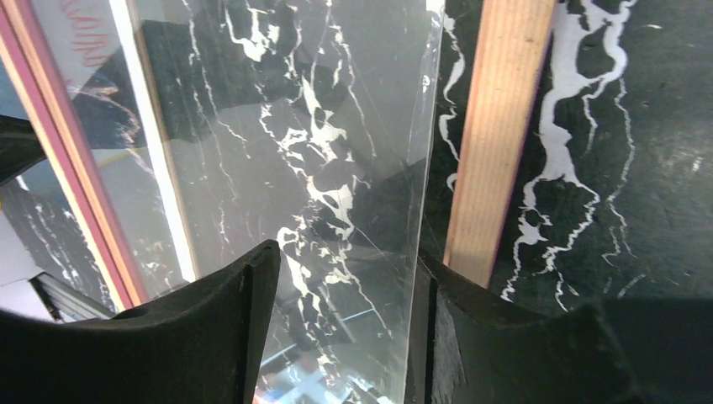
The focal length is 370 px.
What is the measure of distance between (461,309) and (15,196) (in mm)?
604

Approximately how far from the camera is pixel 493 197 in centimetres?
13.4

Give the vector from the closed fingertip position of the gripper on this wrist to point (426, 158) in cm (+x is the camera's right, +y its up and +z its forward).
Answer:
(3.6, 3.7, 0.0)

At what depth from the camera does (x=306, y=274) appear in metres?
0.225

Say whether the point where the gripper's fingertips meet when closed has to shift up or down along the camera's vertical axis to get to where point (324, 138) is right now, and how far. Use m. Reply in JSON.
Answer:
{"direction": "up", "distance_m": 0.049}

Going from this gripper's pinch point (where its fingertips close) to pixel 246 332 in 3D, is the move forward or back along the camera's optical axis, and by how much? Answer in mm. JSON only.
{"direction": "back", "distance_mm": 45}

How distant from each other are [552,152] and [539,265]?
0.047m

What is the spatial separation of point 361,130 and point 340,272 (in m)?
0.087

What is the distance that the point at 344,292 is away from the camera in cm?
21.4

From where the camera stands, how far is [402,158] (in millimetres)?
155

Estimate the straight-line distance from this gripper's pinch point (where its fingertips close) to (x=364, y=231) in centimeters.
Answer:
3.8

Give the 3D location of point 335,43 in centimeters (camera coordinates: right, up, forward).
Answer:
(-0.9, 6.6, 14.7)

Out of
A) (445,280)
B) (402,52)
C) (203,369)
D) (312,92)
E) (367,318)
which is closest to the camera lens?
(203,369)

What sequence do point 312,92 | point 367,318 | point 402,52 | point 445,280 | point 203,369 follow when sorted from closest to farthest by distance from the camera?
point 203,369 < point 445,280 < point 402,52 < point 312,92 < point 367,318

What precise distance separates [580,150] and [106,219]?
35.2 centimetres

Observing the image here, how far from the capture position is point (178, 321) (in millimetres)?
67

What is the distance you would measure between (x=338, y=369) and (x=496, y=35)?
22.8 centimetres

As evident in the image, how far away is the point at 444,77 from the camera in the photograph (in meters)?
0.132

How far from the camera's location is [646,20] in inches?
3.86

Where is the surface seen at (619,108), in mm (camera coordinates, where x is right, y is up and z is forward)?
(80, 30, 110)

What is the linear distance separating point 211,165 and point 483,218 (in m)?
0.165

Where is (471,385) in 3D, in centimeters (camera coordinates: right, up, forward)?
(2.0, -3.2, 6.5)

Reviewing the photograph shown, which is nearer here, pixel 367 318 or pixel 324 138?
pixel 324 138

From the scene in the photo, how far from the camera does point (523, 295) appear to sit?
0.155m

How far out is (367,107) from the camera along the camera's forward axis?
152 millimetres

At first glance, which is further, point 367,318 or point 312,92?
point 367,318

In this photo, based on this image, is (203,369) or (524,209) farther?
(524,209)
